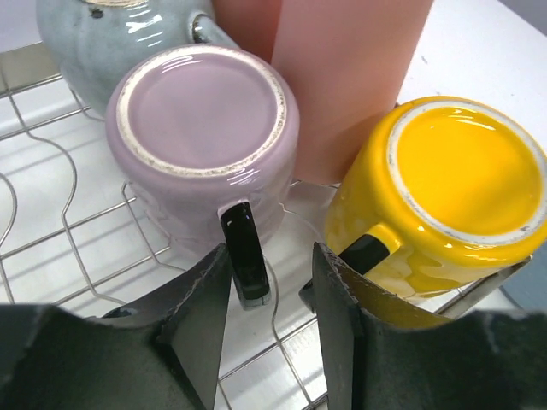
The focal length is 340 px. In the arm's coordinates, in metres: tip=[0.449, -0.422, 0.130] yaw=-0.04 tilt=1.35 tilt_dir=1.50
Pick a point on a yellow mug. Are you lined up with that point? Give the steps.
Yellow mug: at (438, 207)
Going straight down, the gripper lands at: (257, 298)
Gap right in the image ≈ 0.061 m
Gap up in the image ≈ 0.008 m
Image right, in the arm's axes = (cos(yaw), sin(yaw)) = (cos(-0.04), sin(-0.04)) = (0.999, -0.040)
Image up, in the arm's axes = (-sin(yaw), cos(yaw)) = (0.040, 0.999)
Move = gap right × image right + gap up × image up = 0.061 × (0.999, -0.040) + 0.008 × (0.040, 0.999) = (0.061, 0.006) m
New position = tip + move = (0.449, -0.422) + (0.061, 0.006) = (0.510, -0.416) m
Distance to move = √(0.061² + 0.006²) = 0.061 m
Lined up (within 0.02 m)? 0.061 ≥ 0.02, so no
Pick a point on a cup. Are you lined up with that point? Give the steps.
Cup: at (202, 119)
Going straight down, the gripper lands at: (257, 298)
Gap right in the image ≈ -0.034 m
Gap up in the image ≈ 0.041 m
Image right, in the arm's axes = (cos(yaw), sin(yaw)) = (cos(-0.04), sin(-0.04)) = (0.999, -0.040)
Image up, in the arm's axes = (-sin(yaw), cos(yaw)) = (0.040, 0.999)
Move = gap right × image right + gap up × image up = -0.034 × (0.999, -0.040) + 0.041 × (0.040, 0.999) = (-0.032, 0.042) m
New position = tip + move = (0.449, -0.422) + (-0.032, 0.042) = (0.417, -0.380) m
Distance to move = √((-0.032)² + 0.042²) = 0.053 m
Lined up (within 0.02 m)? 0.053 ≥ 0.02, so no
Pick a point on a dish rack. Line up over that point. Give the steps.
Dish rack: at (82, 251)
Going straight down, the gripper lands at: (257, 298)
Gap right in the image ≈ -0.128 m
Gap up in the image ≈ 0.028 m
Image right, in the arm's axes = (cos(yaw), sin(yaw)) = (cos(-0.04), sin(-0.04)) = (0.999, -0.040)
Image up, in the arm's axes = (-sin(yaw), cos(yaw)) = (0.040, 0.999)
Move = gap right × image right + gap up × image up = -0.128 × (0.999, -0.040) + 0.028 × (0.040, 0.999) = (-0.127, 0.033) m
New position = tip + move = (0.449, -0.422) + (-0.127, 0.033) = (0.322, -0.389) m
Distance to move = √((-0.127)² + 0.033²) = 0.131 m
Lined up already (within 0.02 m)? 0.131 ≥ 0.02, so no
